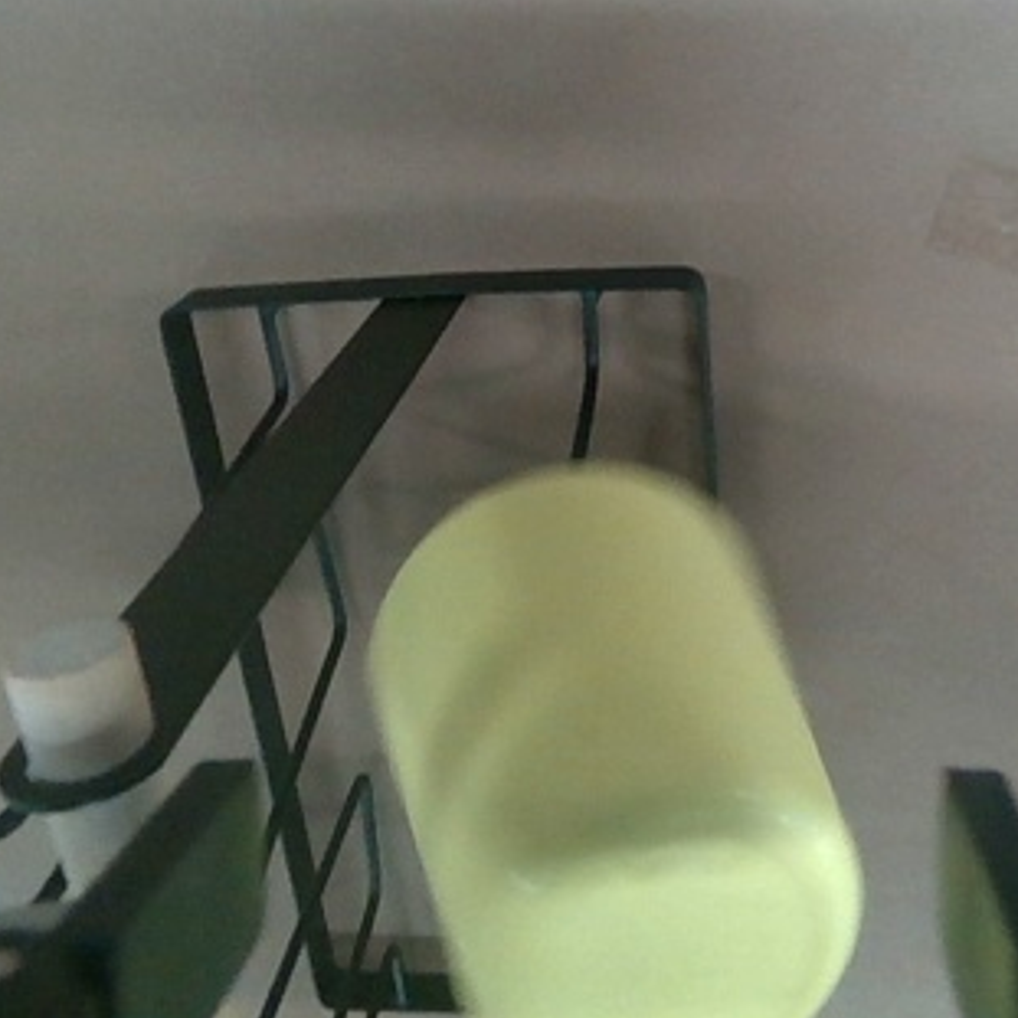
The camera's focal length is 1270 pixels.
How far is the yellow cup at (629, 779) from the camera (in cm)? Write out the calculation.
True size ~ 5.8 cm
Opposite edges: (419, 842), (808, 726)
Apparent size = sqrt((808 - 419)**2 + (842 - 726)**2) = 406 px
Depth = focal length * true size / apparent size = 1270 * 5.8 / 406 = 18.1 cm
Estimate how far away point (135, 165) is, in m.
0.299
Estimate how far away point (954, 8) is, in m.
0.276
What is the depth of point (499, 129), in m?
0.291
